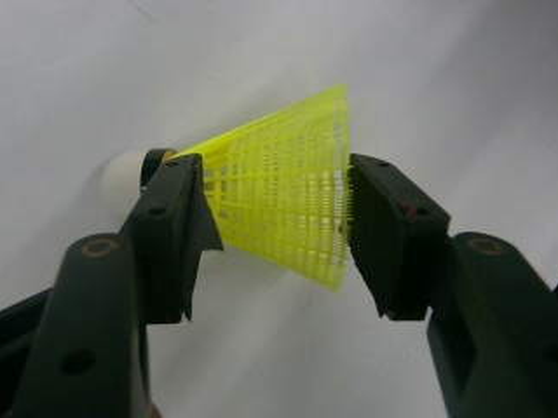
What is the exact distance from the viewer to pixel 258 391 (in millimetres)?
153

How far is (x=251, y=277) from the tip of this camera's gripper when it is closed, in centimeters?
5.4

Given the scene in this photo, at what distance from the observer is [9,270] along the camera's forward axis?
0.129 metres

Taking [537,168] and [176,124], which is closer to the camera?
[176,124]

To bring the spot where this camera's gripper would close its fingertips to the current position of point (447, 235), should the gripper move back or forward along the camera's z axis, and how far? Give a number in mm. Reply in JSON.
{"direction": "back", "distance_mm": 27}

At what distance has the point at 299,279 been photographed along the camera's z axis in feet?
0.511

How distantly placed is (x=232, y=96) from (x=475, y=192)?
116mm

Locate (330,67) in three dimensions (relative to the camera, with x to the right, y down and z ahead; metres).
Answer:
(0.021, -0.058, 0.157)

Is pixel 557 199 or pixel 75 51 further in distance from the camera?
pixel 557 199

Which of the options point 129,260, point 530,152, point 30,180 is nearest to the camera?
point 129,260

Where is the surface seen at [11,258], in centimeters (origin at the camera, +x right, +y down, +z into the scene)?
(-9.5, 1.8, 12.9)

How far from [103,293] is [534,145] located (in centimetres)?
19.6

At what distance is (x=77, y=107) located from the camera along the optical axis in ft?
0.436

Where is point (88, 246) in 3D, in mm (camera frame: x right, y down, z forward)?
(-38, 8, 74)

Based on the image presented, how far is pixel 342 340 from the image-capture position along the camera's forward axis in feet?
0.529

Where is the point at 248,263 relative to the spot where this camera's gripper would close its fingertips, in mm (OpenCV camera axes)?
(-11, 26, 42)

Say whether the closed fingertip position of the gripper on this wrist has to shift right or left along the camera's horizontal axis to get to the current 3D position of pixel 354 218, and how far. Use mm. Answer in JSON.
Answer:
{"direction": "right", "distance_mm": 23}

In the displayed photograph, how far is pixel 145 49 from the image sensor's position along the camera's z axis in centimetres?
13.8

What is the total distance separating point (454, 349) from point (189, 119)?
4.51 inches

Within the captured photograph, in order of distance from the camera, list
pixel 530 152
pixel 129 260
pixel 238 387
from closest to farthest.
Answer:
pixel 129 260 < pixel 238 387 < pixel 530 152

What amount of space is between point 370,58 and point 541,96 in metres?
0.087

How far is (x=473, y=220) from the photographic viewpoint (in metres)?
0.175

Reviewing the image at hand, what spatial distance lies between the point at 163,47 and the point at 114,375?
4.94 inches

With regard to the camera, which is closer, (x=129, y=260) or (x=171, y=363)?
(x=129, y=260)

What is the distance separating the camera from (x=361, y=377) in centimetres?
16.4

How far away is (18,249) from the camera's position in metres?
0.129

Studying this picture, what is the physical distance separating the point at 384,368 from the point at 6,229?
0.160 metres
